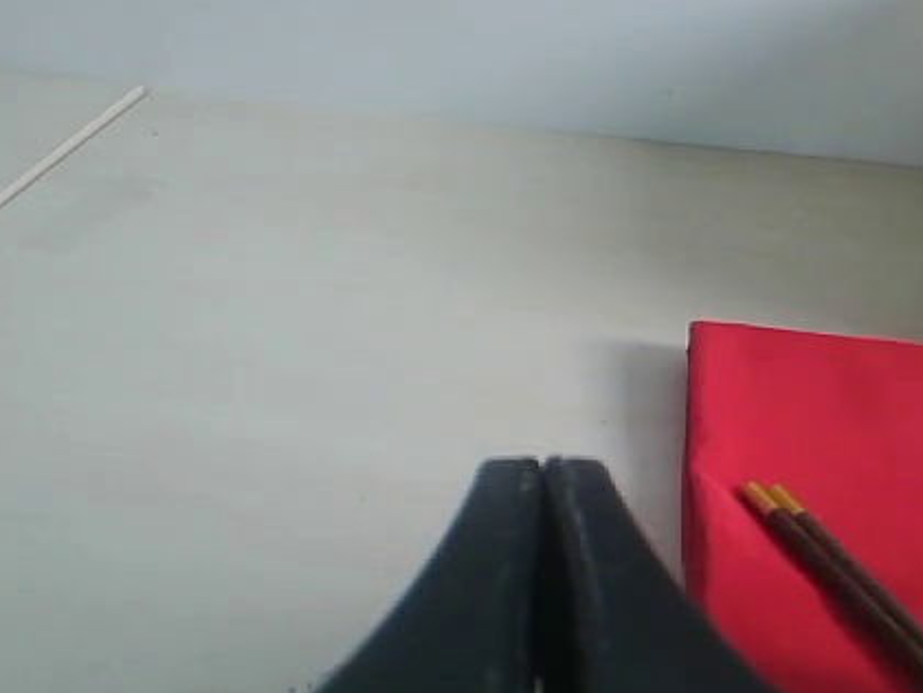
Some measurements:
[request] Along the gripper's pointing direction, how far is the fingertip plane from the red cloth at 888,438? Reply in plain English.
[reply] Along the tool axis, the red cloth at 888,438 sits beyond the tool tip by 0.27 m.
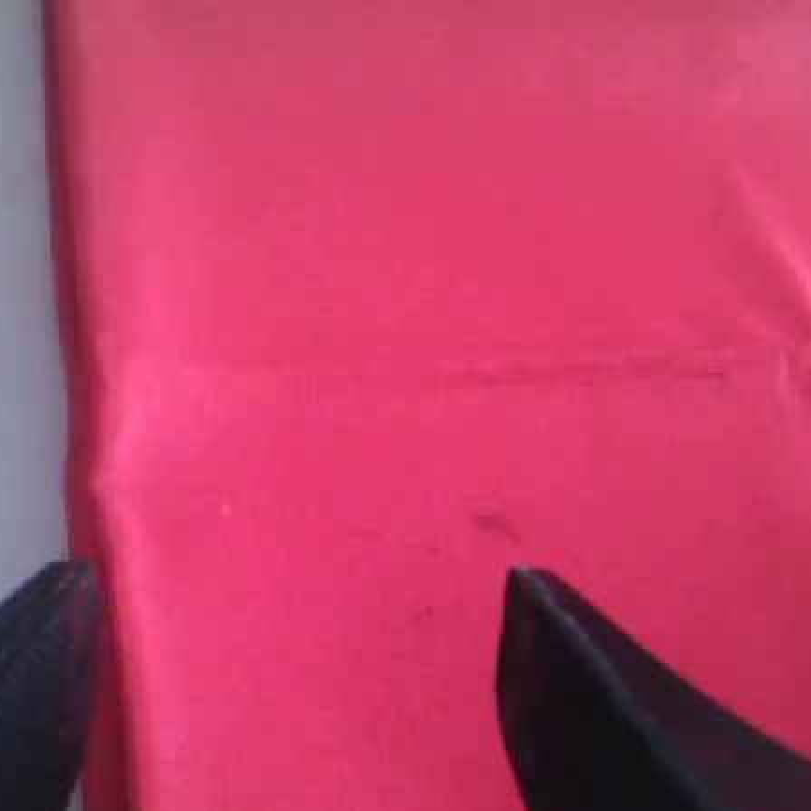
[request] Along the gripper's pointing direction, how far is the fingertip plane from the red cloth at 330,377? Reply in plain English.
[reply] Along the tool axis, the red cloth at 330,377 sits beyond the tool tip by 0.09 m.
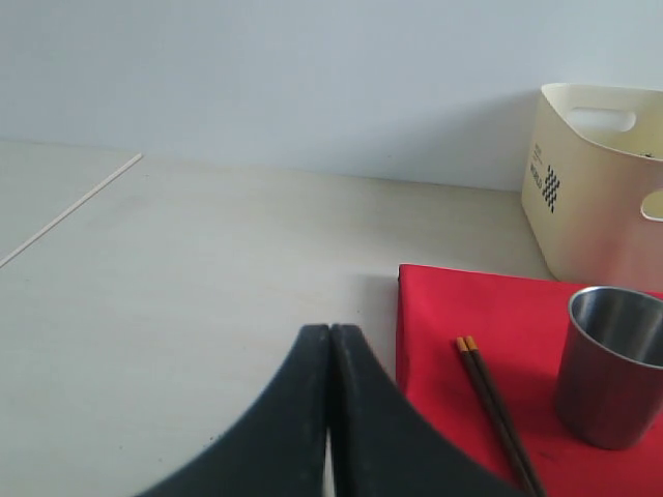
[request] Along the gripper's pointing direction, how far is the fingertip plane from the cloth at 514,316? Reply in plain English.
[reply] Along the tool axis, the cloth at 514,316 sits beyond the tool tip by 0.25 m.
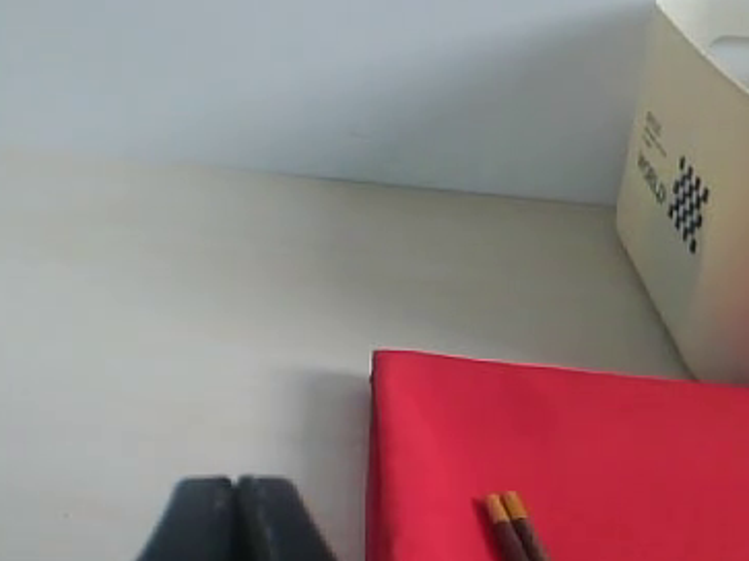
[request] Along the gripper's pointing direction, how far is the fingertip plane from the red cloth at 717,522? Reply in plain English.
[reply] Along the tool axis, the red cloth at 717,522 sits beyond the tool tip by 0.24 m.
